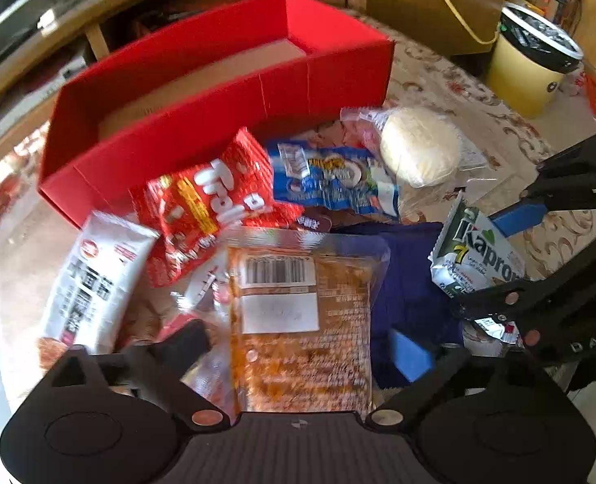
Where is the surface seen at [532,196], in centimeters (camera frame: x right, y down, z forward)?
(14.1, -3.0, 14.3)

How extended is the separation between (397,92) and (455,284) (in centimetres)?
20.4

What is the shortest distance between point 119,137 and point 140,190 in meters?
0.04

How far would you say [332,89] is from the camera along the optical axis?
21.3 cm

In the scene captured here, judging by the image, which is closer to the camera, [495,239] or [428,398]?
[428,398]

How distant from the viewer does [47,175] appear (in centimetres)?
15.8

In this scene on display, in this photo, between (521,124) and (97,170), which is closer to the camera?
(97,170)

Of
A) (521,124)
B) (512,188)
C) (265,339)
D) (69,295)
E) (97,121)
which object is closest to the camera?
(265,339)

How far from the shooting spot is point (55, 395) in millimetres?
52

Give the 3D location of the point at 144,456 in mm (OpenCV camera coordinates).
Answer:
(-30, 40, 42)

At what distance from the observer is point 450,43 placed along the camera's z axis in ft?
1.65

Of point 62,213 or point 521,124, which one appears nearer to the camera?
point 62,213

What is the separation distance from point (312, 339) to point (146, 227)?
0.382 feet

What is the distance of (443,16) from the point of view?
0.43 m

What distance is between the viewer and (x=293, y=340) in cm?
13.0

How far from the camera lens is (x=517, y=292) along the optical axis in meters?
0.11

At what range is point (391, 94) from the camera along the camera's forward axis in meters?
0.26

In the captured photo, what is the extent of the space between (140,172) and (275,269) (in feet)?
0.41

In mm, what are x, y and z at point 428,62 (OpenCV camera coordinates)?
(152, -213, 289)

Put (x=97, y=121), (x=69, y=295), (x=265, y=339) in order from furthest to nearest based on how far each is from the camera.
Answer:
(x=97, y=121) → (x=69, y=295) → (x=265, y=339)

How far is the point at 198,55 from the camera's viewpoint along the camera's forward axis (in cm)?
29.0

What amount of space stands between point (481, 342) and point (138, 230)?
0.22 meters

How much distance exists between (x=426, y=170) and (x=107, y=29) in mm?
431
